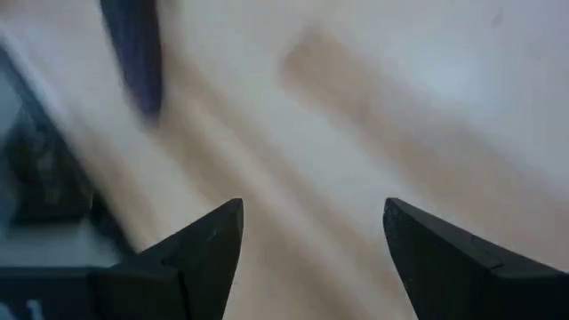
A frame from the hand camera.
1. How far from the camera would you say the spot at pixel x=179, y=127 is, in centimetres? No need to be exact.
~19 cm
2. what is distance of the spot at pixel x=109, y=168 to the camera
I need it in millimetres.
~209 mm
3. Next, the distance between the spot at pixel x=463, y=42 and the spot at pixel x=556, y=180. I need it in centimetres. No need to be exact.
~7 cm
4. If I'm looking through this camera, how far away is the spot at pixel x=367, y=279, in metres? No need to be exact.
~0.14 m
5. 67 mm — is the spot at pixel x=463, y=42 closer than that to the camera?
no
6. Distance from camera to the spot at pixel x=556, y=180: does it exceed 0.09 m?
yes
